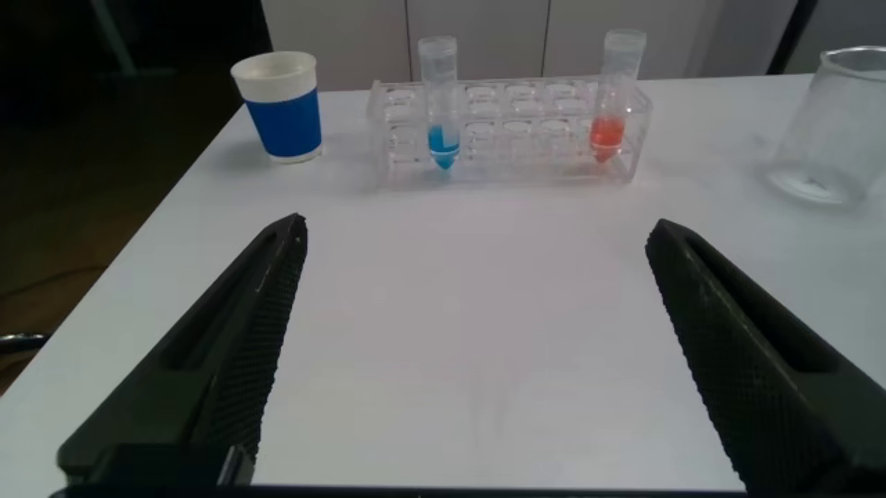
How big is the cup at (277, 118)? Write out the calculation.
True size ≈ 10.8 cm
Opposite edges: (272, 53), (281, 162)
Apparent size = √((281 - 272)² + (162 - 53)²) = 109 px
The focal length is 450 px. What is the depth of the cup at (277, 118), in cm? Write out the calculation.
Distance from the camera = focal length × true size / apparent size = 450 × 10.8 / 109 = 44.6 cm
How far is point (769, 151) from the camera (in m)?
0.45
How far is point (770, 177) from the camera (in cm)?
41.1
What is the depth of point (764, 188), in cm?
39.9
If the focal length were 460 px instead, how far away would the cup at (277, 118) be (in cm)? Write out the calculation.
Distance from the camera = focal length × true size / apparent size = 460 × 10.8 / 109 = 45.6 cm
